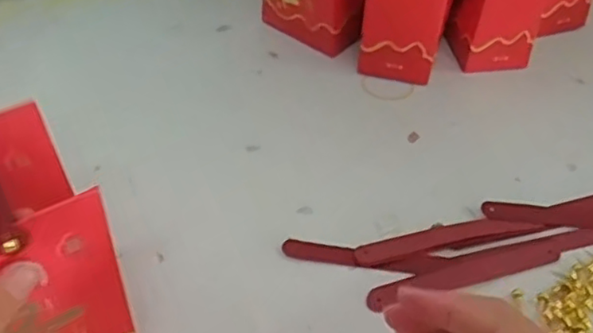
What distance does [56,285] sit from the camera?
0.299 metres

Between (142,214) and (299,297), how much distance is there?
0.122 meters

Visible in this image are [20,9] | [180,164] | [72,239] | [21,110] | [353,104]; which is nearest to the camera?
[72,239]

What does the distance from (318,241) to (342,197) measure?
4.1 centimetres

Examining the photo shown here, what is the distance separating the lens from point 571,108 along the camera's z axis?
1.741 feet

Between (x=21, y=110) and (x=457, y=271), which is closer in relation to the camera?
(x=21, y=110)

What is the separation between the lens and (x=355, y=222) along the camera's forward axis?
427 millimetres

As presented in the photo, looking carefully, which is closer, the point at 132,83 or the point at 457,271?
the point at 457,271

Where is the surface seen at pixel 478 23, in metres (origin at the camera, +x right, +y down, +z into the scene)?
(0.148, -0.116, 0.505)

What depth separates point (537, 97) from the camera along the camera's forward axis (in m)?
0.539

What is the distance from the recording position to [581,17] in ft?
1.902

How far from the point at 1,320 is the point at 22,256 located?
0.093 ft

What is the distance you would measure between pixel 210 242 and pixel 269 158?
0.081 m

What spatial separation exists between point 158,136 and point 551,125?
0.317 m

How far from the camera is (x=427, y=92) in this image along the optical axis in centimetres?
53.0

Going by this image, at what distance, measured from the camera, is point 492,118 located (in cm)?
52.2

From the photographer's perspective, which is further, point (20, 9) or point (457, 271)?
point (20, 9)

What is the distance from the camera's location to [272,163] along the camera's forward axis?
0.459m

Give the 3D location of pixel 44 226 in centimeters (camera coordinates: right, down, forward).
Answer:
(-11.1, 2.7, 29.1)

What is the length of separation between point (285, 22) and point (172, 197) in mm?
209

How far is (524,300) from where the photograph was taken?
383 mm

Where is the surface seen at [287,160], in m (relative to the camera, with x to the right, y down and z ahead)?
(-0.006, -0.005, 0.461)

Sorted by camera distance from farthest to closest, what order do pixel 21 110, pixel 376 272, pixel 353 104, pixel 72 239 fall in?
pixel 353 104, pixel 376 272, pixel 21 110, pixel 72 239
